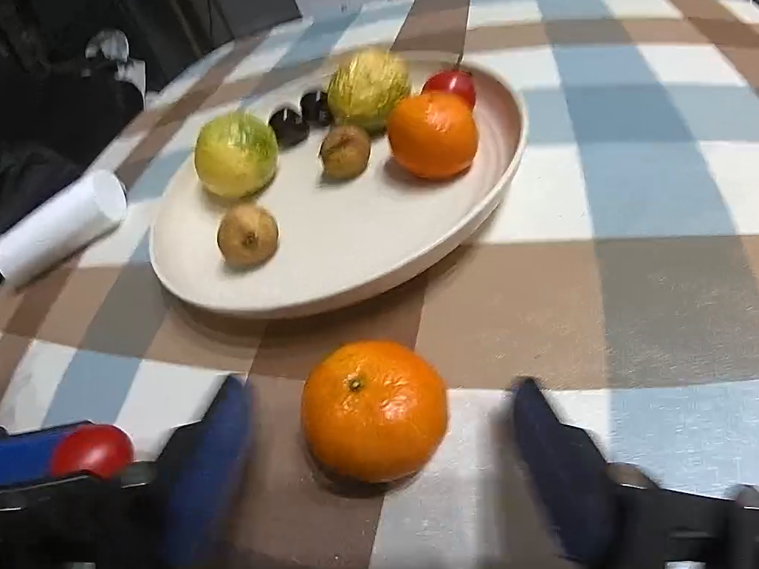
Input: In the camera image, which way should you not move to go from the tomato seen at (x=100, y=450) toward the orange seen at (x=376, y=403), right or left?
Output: left
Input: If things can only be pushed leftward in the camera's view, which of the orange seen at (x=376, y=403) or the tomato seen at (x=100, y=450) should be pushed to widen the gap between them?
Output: the tomato
